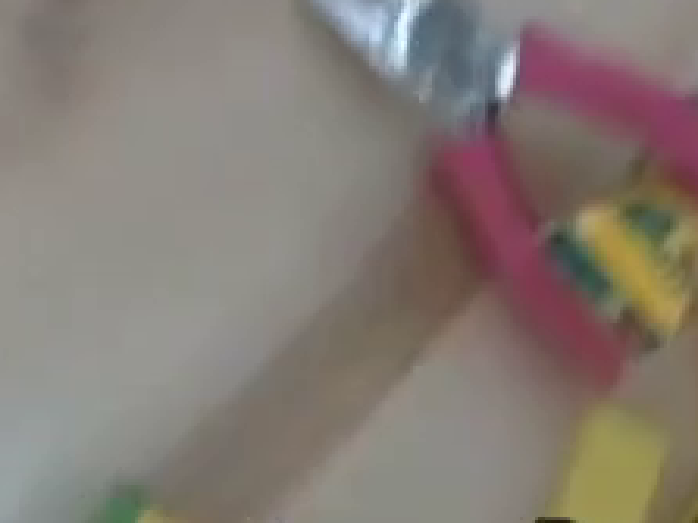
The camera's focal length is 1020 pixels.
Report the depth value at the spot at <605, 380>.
0.257 metres or so.
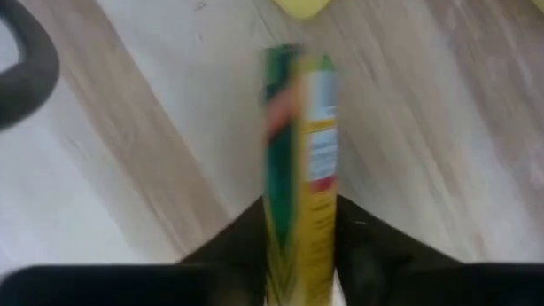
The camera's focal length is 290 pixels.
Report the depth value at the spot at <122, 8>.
0.082 metres or so.
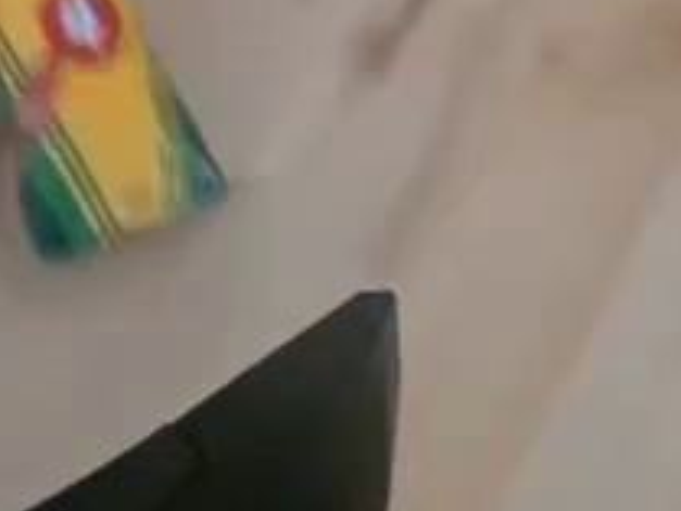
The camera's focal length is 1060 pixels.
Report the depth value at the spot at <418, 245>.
0.231 metres or so.
